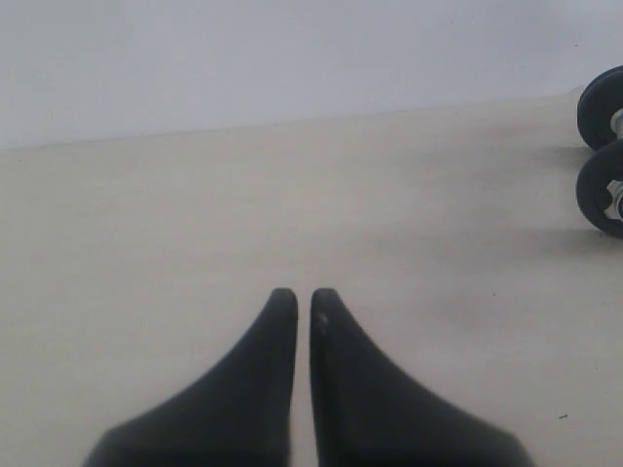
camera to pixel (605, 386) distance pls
around 28.4 cm
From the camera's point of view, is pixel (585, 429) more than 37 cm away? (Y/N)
N
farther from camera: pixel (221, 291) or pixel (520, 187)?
pixel (520, 187)
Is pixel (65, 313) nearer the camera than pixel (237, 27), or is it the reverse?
pixel (65, 313)
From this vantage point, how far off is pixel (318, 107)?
around 64.8 cm
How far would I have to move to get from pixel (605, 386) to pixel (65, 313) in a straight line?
around 38.1 cm
